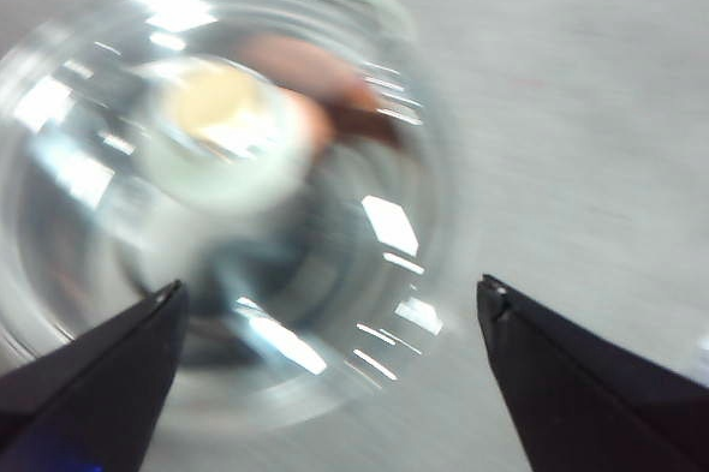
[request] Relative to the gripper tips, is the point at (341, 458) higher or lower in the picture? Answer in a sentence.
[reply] In the picture, the point at (341, 458) appears lower than the gripper tips.
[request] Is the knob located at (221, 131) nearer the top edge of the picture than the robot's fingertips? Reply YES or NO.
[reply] YES.
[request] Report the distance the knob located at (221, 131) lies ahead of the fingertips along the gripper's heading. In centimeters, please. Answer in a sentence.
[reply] Along the gripper's pointing direction, the knob located at (221, 131) lies ahead of the fingertips by 10 centimeters.
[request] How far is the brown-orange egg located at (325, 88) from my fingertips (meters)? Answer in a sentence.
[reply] The brown-orange egg located at (325, 88) sits 0.23 meters from the gripper's fingertips.
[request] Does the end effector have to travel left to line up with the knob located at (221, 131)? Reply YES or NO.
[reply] YES.
